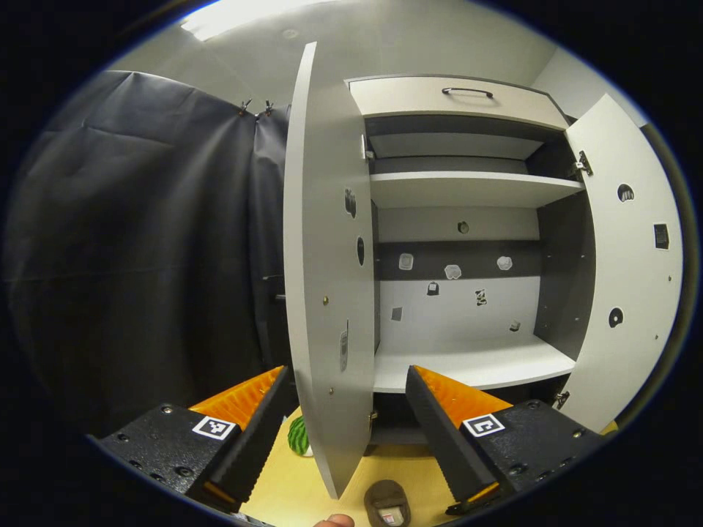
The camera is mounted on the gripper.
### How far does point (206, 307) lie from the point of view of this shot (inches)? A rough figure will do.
about 22 in

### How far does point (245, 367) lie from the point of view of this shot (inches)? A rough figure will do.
about 25 in

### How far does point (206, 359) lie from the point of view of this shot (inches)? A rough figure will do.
about 20 in

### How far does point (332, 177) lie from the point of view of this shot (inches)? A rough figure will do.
about 8 in

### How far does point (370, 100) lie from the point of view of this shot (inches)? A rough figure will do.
about 14 in

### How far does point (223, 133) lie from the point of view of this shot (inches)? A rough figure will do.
about 24 in

